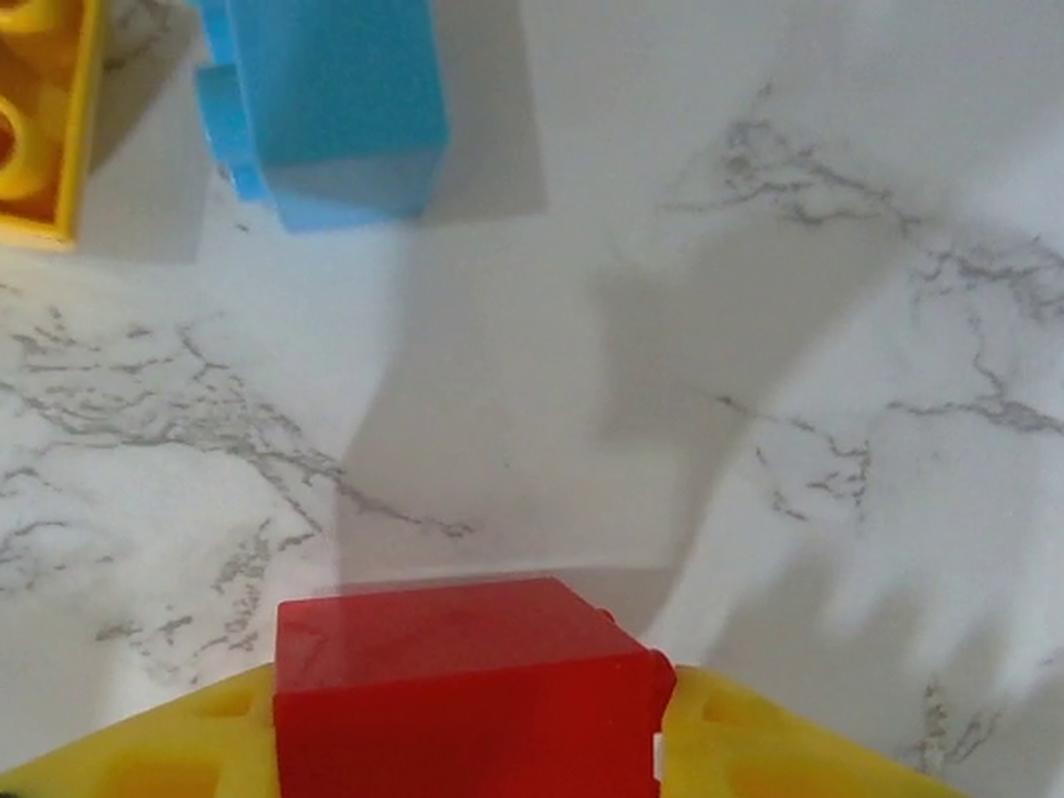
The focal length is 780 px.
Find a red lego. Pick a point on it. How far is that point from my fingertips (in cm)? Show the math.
Where the fingertips would meet: at (474, 719), depth ≈ 9.5 cm
Red lego: at (466, 727), depth ≈ 7.7 cm
Forward = object depth - fingertip depth = 7.7 - 9.5 = -1.8 cm
Right of the fingertips ≈ -0.1 cm
Down from the fingertips ≈ -0.5 cm
Straight-line distance = sqrt(forward^2 + right^2 + down^2) = sqrt((-1.8)^2 + (-0.1)^2 + (-0.5)^2) = 1.9 cm
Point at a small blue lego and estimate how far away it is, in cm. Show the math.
Position in the image: (320, 90)
Edges: (205, 116), (446, 111)
Size in pixels = sqrt((446 - 205)^2 + (116 - 111)^2) = 241 px
Actual size ≈ 2.4 cm
Depth = focal length * actual size / size in pixels = 780 * 2.4 / 241 = 7.8 cm
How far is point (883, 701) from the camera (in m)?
0.12
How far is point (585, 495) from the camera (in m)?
0.11
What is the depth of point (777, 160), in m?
0.11
